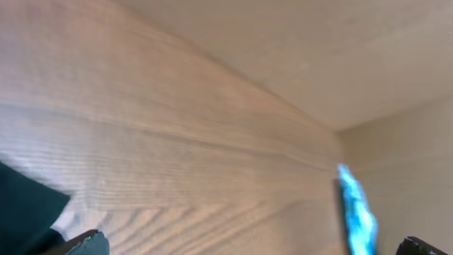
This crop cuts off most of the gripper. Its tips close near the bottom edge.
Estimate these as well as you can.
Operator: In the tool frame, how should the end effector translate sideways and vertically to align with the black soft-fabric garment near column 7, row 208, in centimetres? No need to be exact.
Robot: 17 to the left and 6 down
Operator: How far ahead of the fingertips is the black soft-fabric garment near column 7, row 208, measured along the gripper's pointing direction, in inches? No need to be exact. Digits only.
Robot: 4
